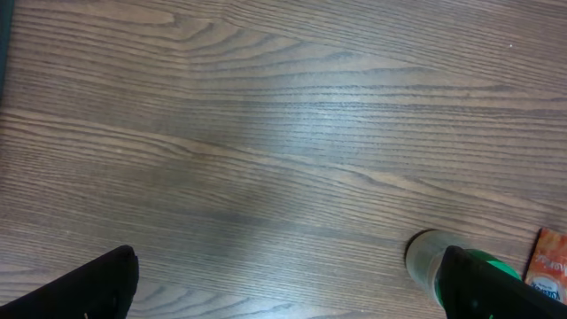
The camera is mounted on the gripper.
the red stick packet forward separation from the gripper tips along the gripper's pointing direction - 15 cm
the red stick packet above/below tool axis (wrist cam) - Down: 18 cm
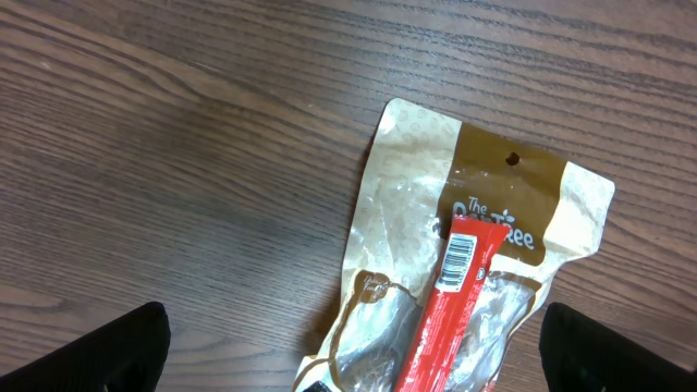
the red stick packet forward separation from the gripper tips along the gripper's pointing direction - 9 cm
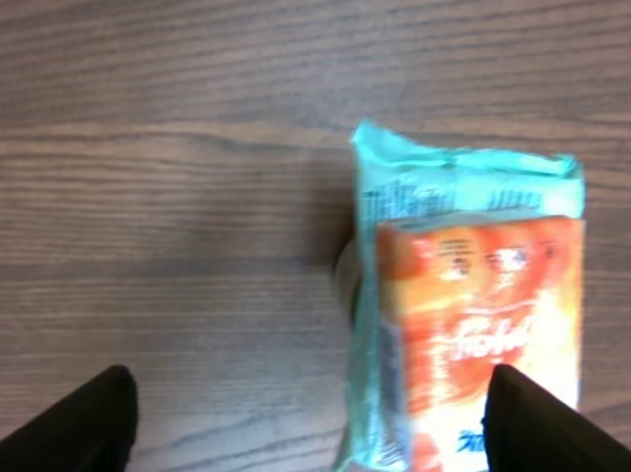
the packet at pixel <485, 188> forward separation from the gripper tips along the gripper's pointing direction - 7 cm
